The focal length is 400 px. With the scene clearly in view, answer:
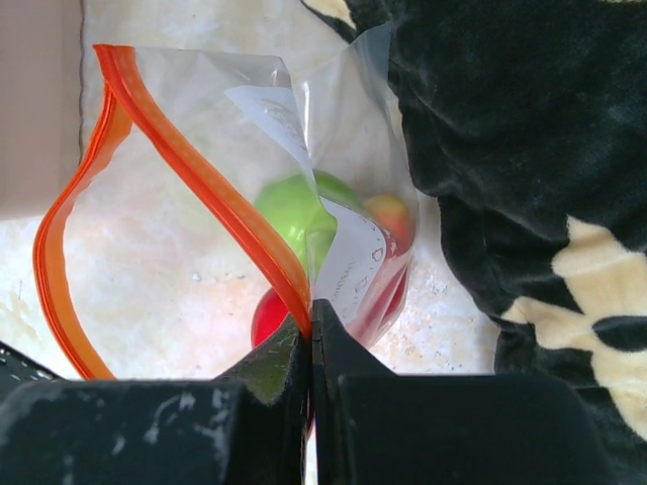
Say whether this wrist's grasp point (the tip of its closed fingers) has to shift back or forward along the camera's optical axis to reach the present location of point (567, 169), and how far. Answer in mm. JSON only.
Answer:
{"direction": "forward", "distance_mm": 45}

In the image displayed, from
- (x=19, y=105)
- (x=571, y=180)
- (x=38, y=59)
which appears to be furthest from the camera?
(x=38, y=59)

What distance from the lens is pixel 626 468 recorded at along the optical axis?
26.4 centimetres

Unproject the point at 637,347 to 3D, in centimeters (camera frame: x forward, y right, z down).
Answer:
(22.1, 17.7, 5.7)

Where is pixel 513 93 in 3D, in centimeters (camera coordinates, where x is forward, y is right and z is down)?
(19.9, 9.6, -7.7)

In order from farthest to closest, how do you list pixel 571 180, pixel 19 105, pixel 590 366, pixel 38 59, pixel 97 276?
pixel 97 276
pixel 38 59
pixel 19 105
pixel 590 366
pixel 571 180

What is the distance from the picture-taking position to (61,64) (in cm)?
34.1

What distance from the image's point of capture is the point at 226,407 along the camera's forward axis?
32mm

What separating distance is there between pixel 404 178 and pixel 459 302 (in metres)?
0.125

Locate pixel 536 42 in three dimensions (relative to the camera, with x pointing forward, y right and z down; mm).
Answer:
(179, 97, -93)

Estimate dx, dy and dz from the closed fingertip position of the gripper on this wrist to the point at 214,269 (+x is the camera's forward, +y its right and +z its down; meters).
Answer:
(0.223, -0.098, 0.002)

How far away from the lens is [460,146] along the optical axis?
0.251 m

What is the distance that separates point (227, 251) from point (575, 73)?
0.958 ft

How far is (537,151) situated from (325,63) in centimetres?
20.8

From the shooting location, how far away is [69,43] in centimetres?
34.9

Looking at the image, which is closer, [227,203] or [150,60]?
[227,203]

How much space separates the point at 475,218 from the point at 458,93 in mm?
93

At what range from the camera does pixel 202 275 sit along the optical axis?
14.72 inches

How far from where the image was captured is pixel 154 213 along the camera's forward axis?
369 millimetres

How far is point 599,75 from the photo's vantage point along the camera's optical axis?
0.169 m

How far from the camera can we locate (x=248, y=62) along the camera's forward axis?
13.60 inches

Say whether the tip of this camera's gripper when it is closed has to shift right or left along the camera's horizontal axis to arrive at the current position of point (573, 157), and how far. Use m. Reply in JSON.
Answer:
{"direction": "right", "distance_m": 0.125}

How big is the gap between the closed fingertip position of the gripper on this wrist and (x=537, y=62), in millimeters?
152

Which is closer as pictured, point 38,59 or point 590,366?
point 590,366

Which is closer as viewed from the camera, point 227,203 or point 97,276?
point 227,203

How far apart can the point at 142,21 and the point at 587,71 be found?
34.9cm

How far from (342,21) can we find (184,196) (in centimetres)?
20.0
